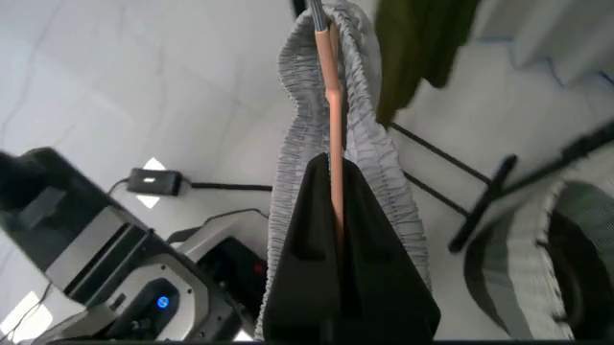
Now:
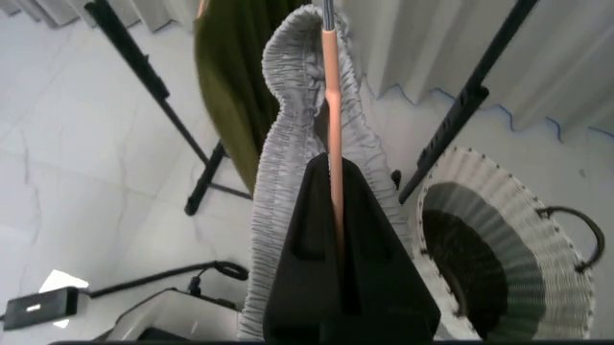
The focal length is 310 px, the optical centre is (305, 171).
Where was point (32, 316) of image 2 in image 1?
[146, 186]
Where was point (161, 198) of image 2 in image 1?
[266, 118]
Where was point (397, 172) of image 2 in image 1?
[513, 158]
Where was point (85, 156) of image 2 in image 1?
[208, 63]
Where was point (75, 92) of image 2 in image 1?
[210, 0]
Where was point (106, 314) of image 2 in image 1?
[201, 207]
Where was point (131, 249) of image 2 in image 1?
[231, 157]
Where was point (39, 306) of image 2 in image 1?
[153, 180]
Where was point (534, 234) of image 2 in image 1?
out of view
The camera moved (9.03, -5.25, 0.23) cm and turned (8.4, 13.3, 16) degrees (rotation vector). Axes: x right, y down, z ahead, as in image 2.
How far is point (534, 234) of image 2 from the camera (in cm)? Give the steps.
Same point in image 1: out of view, so can't triangulate
Depth by eye ≈ 76.6 cm
